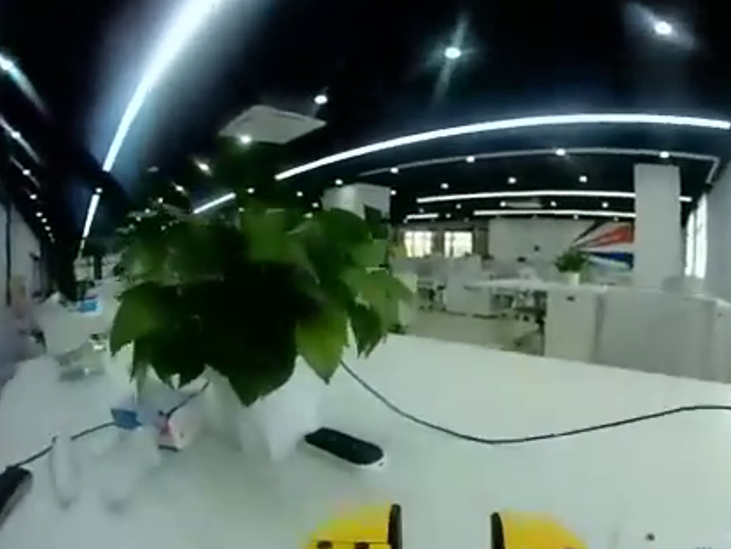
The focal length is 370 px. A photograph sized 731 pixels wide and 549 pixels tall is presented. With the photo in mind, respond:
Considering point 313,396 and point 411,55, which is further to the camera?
point 411,55

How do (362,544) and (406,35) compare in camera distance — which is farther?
(406,35)

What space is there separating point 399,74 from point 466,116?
104.6 cm

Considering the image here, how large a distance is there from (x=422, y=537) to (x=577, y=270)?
3.560m

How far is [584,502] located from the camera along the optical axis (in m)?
0.274

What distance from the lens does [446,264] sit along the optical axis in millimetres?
4734

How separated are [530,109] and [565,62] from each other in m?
0.911

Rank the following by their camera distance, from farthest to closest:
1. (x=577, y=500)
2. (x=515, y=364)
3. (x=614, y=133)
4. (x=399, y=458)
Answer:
(x=614, y=133), (x=515, y=364), (x=399, y=458), (x=577, y=500)

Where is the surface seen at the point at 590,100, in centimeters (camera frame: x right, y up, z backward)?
(208.2, 188.9, -295.1)

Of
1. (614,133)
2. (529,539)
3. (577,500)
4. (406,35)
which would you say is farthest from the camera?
(614,133)

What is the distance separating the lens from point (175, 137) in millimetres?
3974

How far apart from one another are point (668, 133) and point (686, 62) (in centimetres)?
161.9

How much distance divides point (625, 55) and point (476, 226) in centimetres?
316.6

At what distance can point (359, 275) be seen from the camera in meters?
0.388

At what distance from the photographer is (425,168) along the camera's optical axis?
17.292ft

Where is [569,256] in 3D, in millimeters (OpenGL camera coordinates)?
(1996, 237, -3283)

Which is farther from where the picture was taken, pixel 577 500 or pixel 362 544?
pixel 577 500

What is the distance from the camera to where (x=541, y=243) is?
455.7 cm

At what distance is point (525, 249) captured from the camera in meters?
4.640

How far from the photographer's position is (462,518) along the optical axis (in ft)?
0.953

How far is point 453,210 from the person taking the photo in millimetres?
5050

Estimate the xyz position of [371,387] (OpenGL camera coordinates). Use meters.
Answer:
(0.008, -0.214, -0.688)

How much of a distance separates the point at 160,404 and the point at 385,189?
17.391 ft
